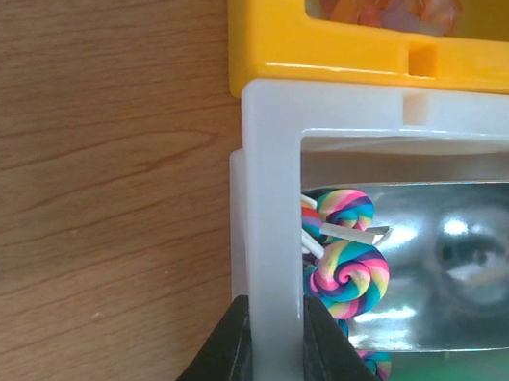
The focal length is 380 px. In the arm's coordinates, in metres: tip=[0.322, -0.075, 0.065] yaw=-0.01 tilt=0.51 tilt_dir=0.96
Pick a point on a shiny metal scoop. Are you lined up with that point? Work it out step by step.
Shiny metal scoop: pixel (486, 256)
Spot straight below the gripper: (279, 319)
Offset right in the picture ~ 0.082 m
Offset up in the picture ~ 0.007 m
Picture right, in the arm's axes = (cos(yaw), sin(yaw)) = (cos(-0.01), sin(-0.01)) = (1.000, -0.010)
Picture up, in the arm's axes = (-sin(yaw), cos(yaw)) = (0.010, 1.000)
Move = offset right * picture right + offset up * picture up = 0.082 * (1.000, -0.010) + 0.007 * (0.010, 1.000) = (0.082, 0.006) m
Target = tip + move = (0.322, -0.075) + (0.082, 0.006) = (0.404, -0.069) m
Length of the move = sqrt(0.082**2 + 0.006**2) = 0.082 m
Lined up (within 0.02 m)? 0.082 >= 0.02, so no
